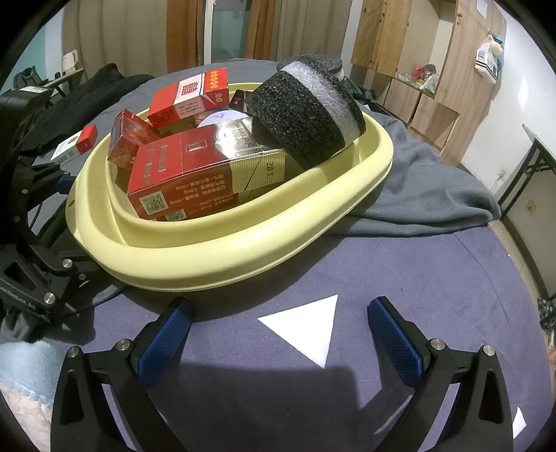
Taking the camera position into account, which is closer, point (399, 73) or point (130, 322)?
point (130, 322)

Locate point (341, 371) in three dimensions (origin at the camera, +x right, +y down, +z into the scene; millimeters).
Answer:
(35, 71, 100)

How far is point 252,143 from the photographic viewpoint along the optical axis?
4.64 inches

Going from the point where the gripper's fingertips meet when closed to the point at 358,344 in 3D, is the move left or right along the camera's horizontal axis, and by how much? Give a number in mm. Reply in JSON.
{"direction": "right", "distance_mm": 45}

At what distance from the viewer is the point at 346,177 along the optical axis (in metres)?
0.105

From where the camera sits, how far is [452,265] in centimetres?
13.7

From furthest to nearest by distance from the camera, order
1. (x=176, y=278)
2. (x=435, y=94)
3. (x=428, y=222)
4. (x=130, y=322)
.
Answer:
(x=435, y=94), (x=428, y=222), (x=130, y=322), (x=176, y=278)

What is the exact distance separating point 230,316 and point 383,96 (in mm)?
1994

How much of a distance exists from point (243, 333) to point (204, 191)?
0.082 metres

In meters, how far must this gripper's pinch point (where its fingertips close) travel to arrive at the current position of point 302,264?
0.026

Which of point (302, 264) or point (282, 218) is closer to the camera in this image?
point (282, 218)

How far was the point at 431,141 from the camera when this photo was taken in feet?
4.006

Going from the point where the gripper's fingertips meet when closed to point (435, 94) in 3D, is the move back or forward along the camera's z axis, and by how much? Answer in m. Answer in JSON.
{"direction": "forward", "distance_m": 0.741}

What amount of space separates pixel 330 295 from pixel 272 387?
0.207ft

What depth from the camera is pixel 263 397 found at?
0.091m

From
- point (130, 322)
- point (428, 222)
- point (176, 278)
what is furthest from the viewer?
point (428, 222)

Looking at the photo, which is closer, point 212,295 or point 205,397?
point 205,397

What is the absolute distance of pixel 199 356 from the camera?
0.328 feet

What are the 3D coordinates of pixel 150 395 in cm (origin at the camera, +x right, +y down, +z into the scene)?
(-7.0, 8.5, 8.3)

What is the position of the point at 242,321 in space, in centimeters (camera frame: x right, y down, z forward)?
(-1.9, 4.5, 11.4)

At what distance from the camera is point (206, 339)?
0.348 ft

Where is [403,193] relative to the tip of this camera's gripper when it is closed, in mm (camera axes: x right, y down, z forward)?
(105, -76, 31)

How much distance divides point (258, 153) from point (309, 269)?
0.245 feet

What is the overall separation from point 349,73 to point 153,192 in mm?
2192

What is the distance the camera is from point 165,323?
86 millimetres

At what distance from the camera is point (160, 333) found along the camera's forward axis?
80 mm

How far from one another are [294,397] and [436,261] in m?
0.141
